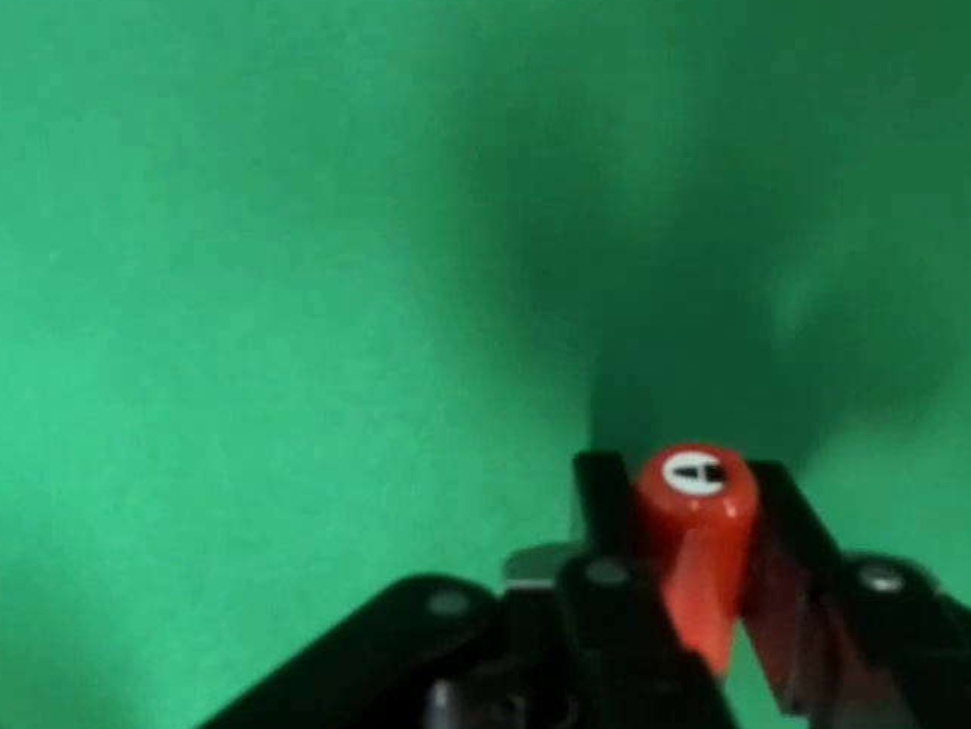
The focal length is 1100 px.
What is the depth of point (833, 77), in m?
0.16
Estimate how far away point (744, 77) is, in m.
0.16
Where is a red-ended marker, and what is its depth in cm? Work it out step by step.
Location: (693, 483)
Opposite edges: (684, 445), (733, 639)
Size in pixels = √((733 − 684)² + (639 − 445)²) = 200 px
Actual size ≈ 2.9 cm
Distance from the camera = focal length × actual size ÷ size in pixels = 1100 × 2.9 ÷ 200 = 15.9 cm
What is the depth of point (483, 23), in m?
0.15
